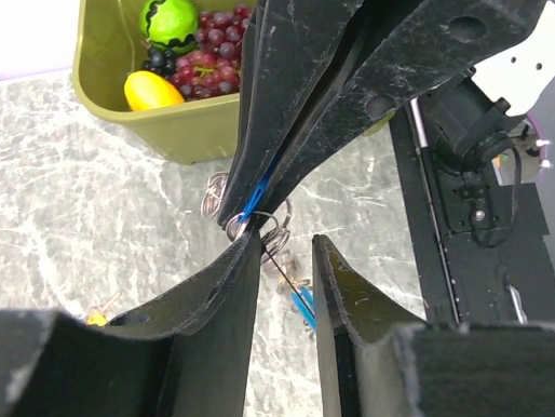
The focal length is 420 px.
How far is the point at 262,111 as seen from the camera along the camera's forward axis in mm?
119

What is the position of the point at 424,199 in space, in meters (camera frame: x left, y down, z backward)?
(-0.185, -0.012, -0.520)

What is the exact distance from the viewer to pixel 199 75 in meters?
0.57

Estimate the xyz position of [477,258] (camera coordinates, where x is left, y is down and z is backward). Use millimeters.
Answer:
(-234, 59, -481)

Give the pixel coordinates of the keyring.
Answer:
(247, 222)

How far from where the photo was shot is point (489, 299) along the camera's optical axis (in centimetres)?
46.6

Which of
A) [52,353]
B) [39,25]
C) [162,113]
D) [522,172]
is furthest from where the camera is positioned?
[39,25]

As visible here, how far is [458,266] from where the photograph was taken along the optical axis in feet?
1.58

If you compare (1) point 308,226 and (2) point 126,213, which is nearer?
(1) point 308,226

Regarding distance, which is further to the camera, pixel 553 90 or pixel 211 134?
pixel 553 90

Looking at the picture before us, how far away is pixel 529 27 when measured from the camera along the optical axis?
0.07 metres

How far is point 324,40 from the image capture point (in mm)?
96

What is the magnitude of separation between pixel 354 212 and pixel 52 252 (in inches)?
15.95

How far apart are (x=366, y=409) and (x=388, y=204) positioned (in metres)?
0.49

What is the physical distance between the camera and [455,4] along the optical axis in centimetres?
7.5

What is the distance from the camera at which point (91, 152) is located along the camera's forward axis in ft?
2.05

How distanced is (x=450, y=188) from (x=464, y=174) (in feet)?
0.08

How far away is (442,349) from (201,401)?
5.5 centimetres
